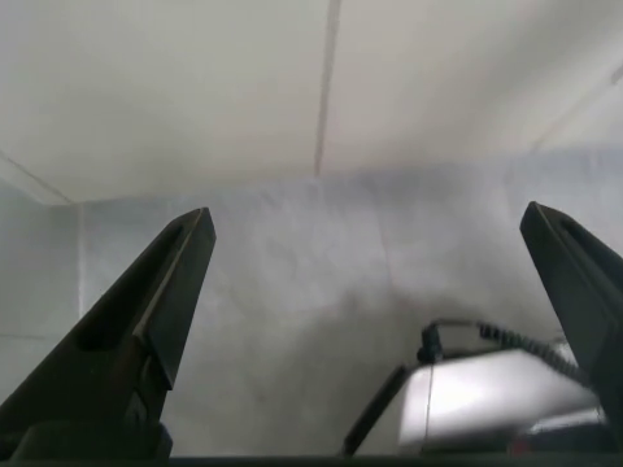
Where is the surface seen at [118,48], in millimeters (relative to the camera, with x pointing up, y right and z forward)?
(148, -154, 348)

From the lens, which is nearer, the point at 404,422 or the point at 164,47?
the point at 164,47

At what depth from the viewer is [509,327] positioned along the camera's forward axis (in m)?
0.776

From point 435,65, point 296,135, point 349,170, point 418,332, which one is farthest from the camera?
point 418,332

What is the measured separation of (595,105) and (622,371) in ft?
2.011

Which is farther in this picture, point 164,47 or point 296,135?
point 296,135

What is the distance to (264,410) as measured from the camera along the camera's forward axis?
2.343ft

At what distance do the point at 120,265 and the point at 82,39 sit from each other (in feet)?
1.666

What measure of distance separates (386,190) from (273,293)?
0.929ft

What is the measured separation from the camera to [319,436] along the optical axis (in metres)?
0.708

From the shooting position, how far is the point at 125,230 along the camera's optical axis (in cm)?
76.9

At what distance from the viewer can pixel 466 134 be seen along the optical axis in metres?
0.583

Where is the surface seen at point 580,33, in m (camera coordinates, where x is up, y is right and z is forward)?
(0.203, 0.273, 0.408)

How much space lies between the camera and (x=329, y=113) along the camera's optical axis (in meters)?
0.479

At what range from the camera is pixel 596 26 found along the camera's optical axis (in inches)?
15.86

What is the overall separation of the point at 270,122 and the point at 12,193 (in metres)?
0.383

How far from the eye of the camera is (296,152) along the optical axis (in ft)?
1.815

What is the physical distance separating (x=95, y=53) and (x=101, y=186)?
0.263 metres

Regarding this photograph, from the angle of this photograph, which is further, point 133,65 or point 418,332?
point 418,332

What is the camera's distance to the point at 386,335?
758 millimetres

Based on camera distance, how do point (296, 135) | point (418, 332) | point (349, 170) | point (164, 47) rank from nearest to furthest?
1. point (164, 47)
2. point (296, 135)
3. point (349, 170)
4. point (418, 332)

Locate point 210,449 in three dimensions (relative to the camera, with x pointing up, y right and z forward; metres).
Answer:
(-0.358, -0.165, 0.701)

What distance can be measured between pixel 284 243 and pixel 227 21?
1.541 feet
